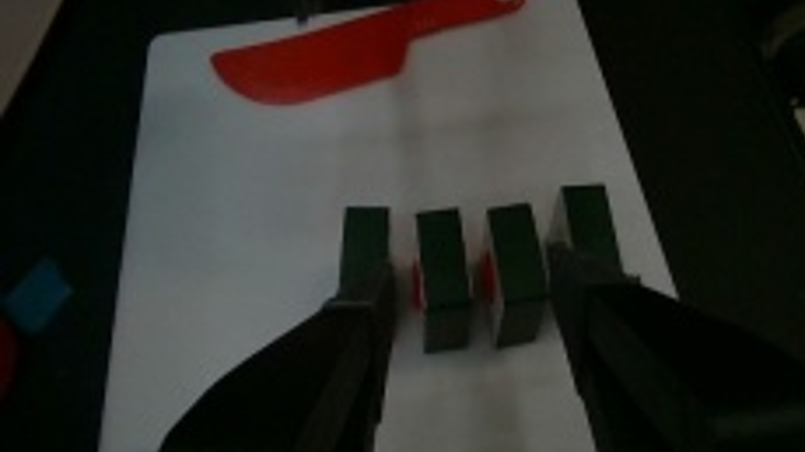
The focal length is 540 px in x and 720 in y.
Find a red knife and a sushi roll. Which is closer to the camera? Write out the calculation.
Red knife: at (355, 57), depth ≈ 30.8 cm
Sushi roll: at (516, 264), depth ≈ 21.8 cm
Comparison: 21.8 < 30.8
Closer to the camera: sushi roll
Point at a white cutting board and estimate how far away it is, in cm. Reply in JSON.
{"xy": [250, 197], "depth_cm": 26.9}
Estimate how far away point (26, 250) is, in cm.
25.3
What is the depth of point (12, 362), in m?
0.226
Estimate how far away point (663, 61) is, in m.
0.327
